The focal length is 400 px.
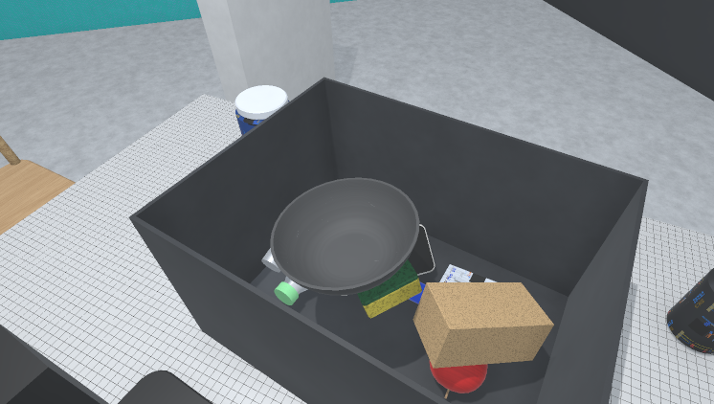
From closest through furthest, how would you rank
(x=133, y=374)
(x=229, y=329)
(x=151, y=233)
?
1. (x=151, y=233)
2. (x=229, y=329)
3. (x=133, y=374)

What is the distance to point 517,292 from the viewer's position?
1.408 feet

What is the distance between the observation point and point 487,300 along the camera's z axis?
409mm

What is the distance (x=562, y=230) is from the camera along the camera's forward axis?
479 millimetres

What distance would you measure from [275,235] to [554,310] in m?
0.383

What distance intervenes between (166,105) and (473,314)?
248.1 cm

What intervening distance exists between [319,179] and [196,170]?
23.8cm

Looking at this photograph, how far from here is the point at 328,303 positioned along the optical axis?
550 mm

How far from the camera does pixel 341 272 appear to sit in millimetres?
429

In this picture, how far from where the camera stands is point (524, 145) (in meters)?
0.437

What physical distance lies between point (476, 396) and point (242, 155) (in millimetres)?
385

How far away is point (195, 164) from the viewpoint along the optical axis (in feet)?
2.526

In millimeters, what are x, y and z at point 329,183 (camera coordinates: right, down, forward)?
(-31, -22, 467)

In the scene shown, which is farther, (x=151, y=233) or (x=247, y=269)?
(x=247, y=269)

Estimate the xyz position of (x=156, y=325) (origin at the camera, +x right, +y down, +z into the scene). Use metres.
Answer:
(-0.263, 0.161, 0.540)

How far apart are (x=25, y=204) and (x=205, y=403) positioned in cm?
111.2

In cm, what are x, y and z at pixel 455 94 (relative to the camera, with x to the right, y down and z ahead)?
(60.5, -66.3, 244.6)

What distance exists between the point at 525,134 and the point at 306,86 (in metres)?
1.198

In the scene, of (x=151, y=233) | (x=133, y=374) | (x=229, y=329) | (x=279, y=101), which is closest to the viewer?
(x=151, y=233)

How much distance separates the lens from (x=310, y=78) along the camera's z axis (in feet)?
5.984

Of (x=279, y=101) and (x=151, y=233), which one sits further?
(x=279, y=101)

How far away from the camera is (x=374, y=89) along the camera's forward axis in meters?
2.506
